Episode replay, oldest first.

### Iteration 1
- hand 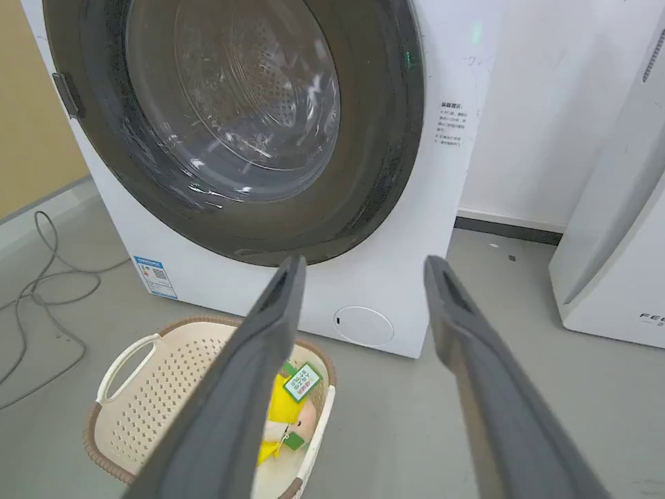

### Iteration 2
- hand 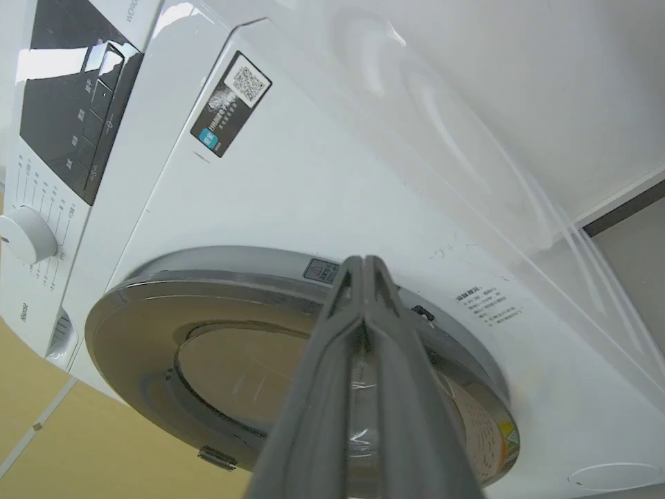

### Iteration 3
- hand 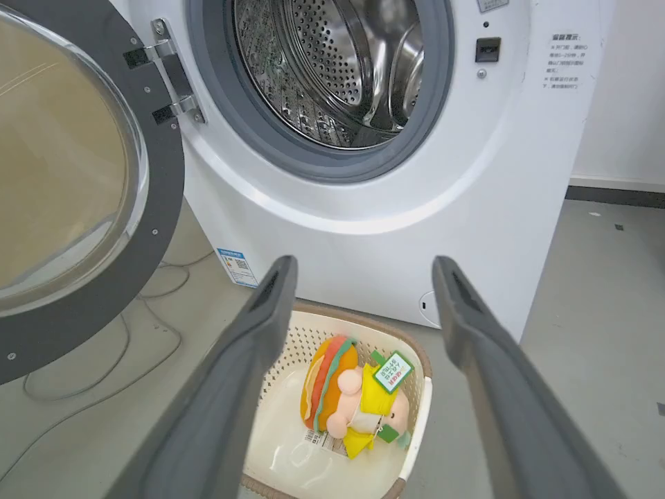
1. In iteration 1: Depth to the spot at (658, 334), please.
Around 62.4 cm.
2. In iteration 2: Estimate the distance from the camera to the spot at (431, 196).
Around 22.2 cm.
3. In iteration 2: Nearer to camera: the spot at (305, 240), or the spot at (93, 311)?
The spot at (305, 240).
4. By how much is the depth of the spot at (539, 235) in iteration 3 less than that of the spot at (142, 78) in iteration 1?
8.1 cm.
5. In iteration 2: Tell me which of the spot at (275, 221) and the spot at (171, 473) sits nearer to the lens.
The spot at (275, 221).
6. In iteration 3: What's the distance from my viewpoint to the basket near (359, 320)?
Around 51.2 cm.
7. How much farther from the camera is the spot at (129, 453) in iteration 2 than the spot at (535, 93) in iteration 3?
70.0 cm.
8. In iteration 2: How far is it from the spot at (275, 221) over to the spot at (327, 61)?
Around 12.2 cm.
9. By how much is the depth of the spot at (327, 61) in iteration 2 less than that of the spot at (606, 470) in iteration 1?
24.8 cm.
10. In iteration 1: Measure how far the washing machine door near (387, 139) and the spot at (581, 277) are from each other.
Around 55.9 cm.
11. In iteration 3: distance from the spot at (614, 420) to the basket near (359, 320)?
Around 40.6 cm.
